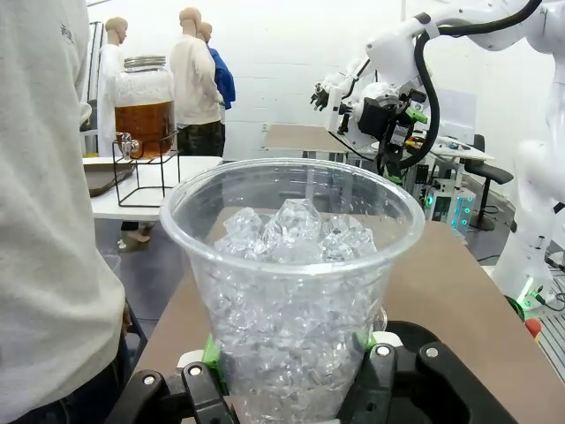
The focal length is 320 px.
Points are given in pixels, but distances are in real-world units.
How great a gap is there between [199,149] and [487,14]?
179.9 cm

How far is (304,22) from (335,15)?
0.392 m

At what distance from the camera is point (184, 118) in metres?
1.909

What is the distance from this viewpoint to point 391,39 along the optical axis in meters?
0.511

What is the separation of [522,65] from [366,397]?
374.5 centimetres

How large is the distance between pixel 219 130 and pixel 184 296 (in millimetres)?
1710

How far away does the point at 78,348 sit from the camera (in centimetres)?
28.9

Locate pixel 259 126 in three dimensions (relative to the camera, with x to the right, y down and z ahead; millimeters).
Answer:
(-286, -1094, 3758)

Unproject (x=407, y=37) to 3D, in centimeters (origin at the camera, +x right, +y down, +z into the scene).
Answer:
(23.3, -33.8, 50.5)

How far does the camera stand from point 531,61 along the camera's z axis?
222.3cm

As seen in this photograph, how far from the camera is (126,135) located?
2.192ft

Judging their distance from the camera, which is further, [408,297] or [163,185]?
[163,185]

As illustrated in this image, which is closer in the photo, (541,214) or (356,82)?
(541,214)

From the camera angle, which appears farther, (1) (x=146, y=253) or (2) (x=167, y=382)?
(1) (x=146, y=253)

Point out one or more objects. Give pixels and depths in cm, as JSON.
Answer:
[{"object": "jar", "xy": [146, 119], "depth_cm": 67.1}]

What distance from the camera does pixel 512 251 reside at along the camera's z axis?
2.046ft

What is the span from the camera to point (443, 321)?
43.7cm

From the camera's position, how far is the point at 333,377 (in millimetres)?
91
